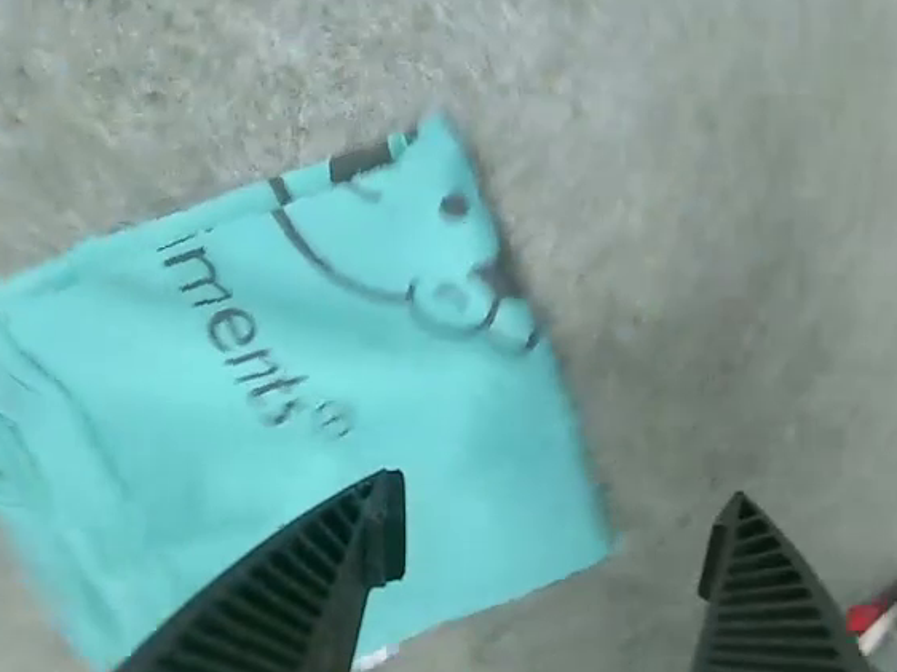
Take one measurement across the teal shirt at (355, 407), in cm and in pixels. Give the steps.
Physical size ≈ 18.1 cm
Endpoints: (10, 532), (546, 338)
Apparent size = √((546 − 10)² + (532 − 338)²) = 570 px
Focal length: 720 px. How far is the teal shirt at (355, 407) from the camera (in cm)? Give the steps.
Depth = focal length × physical size ÷ apparent size = 720 × 18.1 ÷ 570 = 22.9 cm
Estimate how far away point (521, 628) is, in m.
0.252
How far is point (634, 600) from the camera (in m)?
0.258
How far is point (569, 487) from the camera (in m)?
0.252
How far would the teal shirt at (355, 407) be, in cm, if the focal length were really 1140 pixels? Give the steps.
Depth = focal length × physical size ÷ apparent size = 1140 × 18.1 ÷ 570 = 36.2 cm
